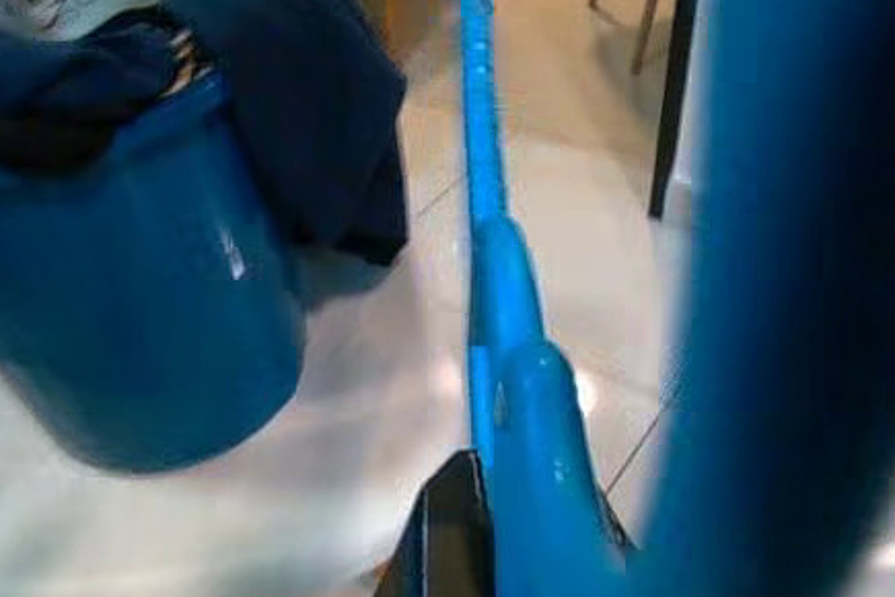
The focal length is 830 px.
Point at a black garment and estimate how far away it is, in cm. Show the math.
Position in the image: (315, 85)
Edges: (243, 143), (392, 64)
Span in pixels = √((392 − 243)² + (143 − 64)²) = 169 px
True span ≈ 9.6 cm
Distance from the camera = focal length × true span / span in pixels = 830 × 9.6 / 169 = 47.1 cm
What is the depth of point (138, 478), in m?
0.586
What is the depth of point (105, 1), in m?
0.411
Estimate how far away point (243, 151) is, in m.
0.465
